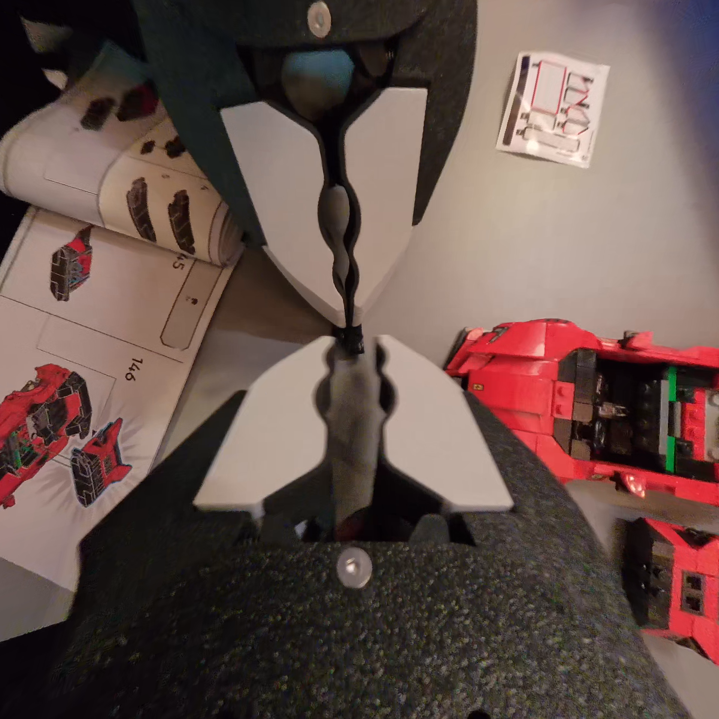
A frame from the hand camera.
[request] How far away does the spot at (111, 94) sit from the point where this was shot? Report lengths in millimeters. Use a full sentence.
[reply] The spot at (111, 94) is at a depth of 174 millimeters.
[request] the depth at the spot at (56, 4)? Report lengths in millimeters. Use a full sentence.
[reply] The distance from the camera to the spot at (56, 4) is 179 millimeters.
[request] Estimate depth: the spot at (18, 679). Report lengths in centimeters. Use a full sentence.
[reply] The camera is separated from the spot at (18, 679) by 13.2 centimeters.
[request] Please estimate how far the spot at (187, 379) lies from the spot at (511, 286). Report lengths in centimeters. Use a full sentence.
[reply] The spot at (187, 379) and the spot at (511, 286) sit about 18.2 centimeters from each other.
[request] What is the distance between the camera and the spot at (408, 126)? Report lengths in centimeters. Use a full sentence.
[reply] Measured from the camera, the spot at (408, 126) is 9.7 centimeters away.
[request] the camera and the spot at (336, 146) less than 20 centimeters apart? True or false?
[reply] True
